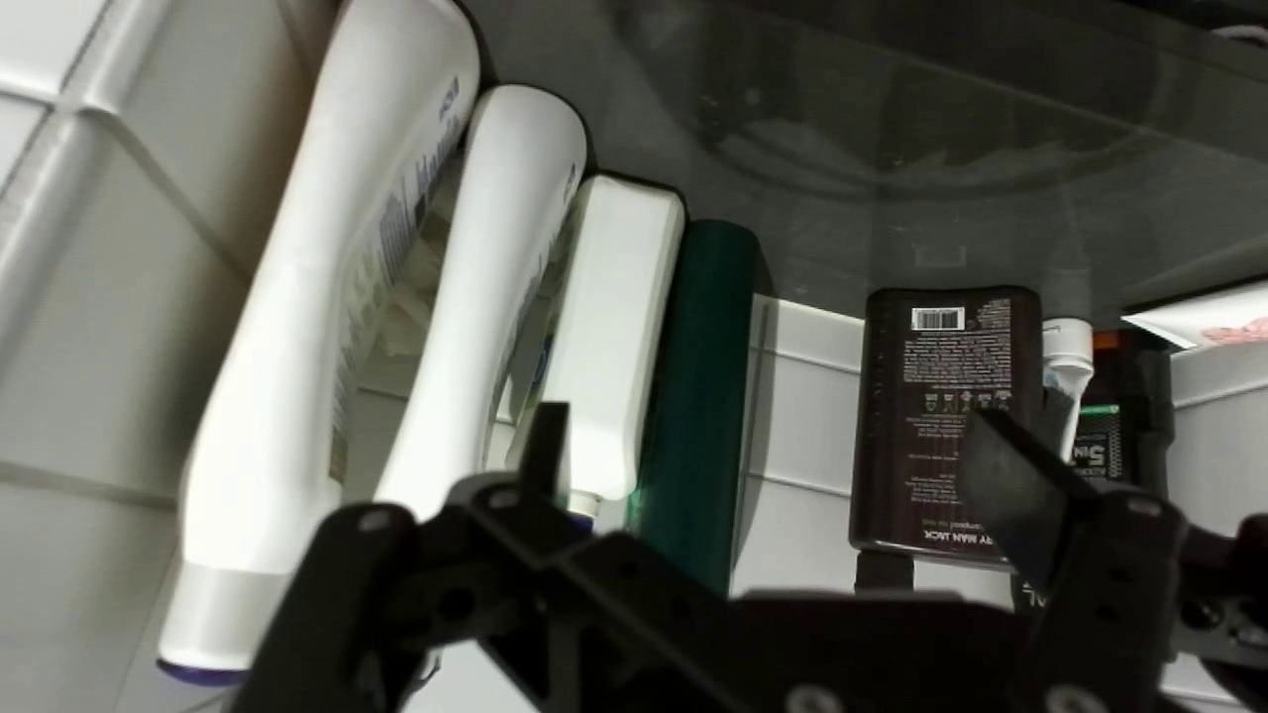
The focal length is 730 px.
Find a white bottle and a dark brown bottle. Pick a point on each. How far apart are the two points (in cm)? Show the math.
White bottle: pixel (614, 317), depth ~ 31.0 cm
Dark brown bottle: pixel (931, 416), depth ~ 35.5 cm
Difference across the image ~ 16.1 cm
Depth difference = 35.5 - 31.0 = 4.5 cm
Total distance = sqrt(difference across the image**2 + depth difference**2) = sqrt(16.1**2 + 4.5**2) = 16.7 cm
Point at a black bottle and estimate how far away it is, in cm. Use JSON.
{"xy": [1100, 437], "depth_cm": 37.3}
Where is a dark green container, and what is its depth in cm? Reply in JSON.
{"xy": [703, 396], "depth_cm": 32.3}
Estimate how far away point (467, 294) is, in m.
0.255
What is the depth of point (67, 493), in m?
0.169
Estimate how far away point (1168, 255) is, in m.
0.314
